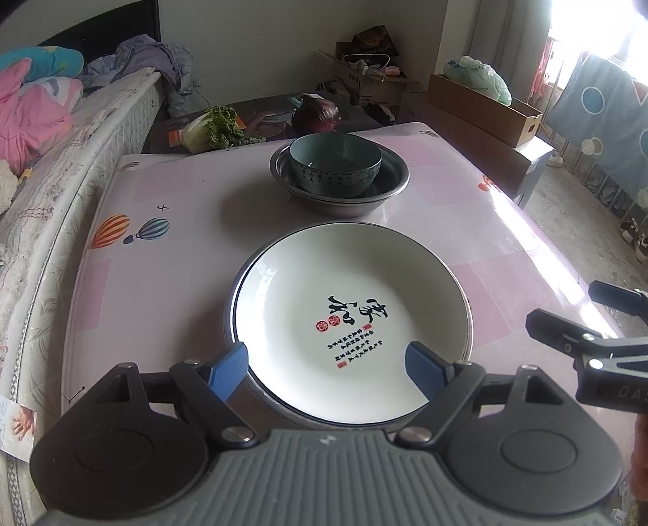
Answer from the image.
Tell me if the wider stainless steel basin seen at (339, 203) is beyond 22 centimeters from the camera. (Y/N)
Y
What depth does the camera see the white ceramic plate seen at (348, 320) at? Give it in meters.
0.254
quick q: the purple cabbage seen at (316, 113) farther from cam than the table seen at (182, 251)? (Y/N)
Y
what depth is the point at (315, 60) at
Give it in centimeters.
152.2
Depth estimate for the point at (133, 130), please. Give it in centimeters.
79.4
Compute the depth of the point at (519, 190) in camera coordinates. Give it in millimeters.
856
